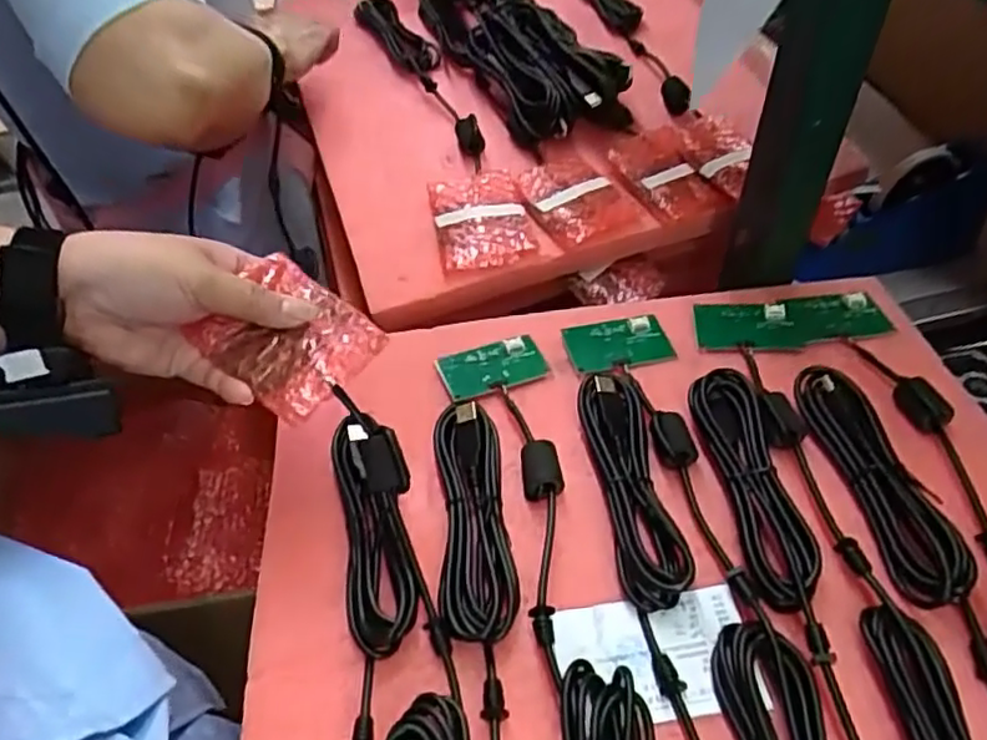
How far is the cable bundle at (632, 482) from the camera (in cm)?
43.0
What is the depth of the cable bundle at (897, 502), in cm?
41.6
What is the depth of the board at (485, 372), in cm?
50.4
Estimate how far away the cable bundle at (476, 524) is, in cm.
42.0
